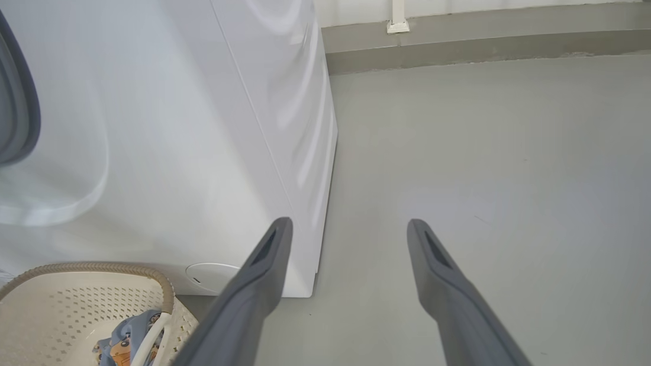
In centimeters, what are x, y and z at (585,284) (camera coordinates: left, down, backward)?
(-31.6, 12.4, -33.0)

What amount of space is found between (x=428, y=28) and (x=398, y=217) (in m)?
0.587

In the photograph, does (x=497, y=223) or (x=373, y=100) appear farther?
(x=373, y=100)

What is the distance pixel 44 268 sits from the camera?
36.9cm

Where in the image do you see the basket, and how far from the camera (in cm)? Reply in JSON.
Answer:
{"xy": [51, 322], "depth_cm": 41.0}

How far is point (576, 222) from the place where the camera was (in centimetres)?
38.5

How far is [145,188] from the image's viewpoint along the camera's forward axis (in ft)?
0.775

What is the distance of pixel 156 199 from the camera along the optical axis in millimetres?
246

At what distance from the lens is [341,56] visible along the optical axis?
742 millimetres

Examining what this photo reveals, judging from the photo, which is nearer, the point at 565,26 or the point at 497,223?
the point at 497,223

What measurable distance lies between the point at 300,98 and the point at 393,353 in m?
0.315

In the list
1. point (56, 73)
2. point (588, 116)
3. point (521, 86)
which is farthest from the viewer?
point (521, 86)

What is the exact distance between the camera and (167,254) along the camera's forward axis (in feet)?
1.051

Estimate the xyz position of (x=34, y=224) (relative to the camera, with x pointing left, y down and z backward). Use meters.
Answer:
(0.309, 0.044, -0.311)

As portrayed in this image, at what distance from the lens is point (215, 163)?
20.5 centimetres

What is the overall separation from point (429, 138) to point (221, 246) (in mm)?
431

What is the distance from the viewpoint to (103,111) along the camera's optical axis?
185mm

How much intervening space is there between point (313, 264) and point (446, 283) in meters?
0.325
